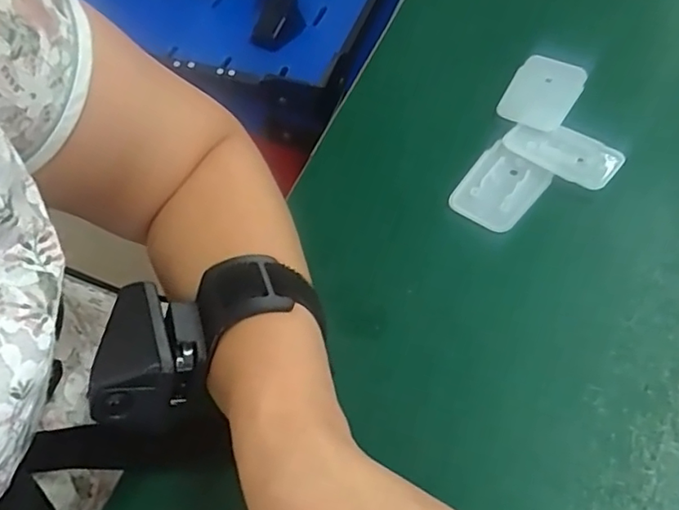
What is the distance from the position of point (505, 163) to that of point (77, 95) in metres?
0.237

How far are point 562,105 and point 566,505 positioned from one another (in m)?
0.246

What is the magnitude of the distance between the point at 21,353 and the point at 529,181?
0.891ft

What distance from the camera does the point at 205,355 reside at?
9.18 inches

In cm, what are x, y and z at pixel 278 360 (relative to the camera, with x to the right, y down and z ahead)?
(-2.3, 4.0, 21.4)

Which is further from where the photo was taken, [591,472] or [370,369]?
[370,369]

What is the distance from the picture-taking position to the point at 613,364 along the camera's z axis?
0.274 meters

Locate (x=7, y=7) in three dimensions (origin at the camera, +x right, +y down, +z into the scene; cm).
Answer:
(-11.0, -8.2, 20.3)

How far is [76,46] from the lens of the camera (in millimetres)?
229

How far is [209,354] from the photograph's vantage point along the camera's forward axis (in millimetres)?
233

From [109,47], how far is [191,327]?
0.128 metres

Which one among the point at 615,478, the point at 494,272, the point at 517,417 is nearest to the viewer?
the point at 615,478

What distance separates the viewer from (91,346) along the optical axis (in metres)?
0.363

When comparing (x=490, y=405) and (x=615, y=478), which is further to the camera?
(x=490, y=405)

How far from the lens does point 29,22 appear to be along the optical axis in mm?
211

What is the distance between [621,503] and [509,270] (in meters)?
0.128

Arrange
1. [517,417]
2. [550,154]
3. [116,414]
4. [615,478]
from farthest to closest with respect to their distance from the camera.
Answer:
[550,154]
[517,417]
[615,478]
[116,414]

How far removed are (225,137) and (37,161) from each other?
9.4 cm

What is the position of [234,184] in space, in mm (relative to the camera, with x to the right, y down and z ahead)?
(-52, -35, 293)

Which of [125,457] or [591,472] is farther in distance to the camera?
[125,457]

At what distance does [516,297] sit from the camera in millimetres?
304

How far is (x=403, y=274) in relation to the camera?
0.322 metres

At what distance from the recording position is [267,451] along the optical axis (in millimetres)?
183
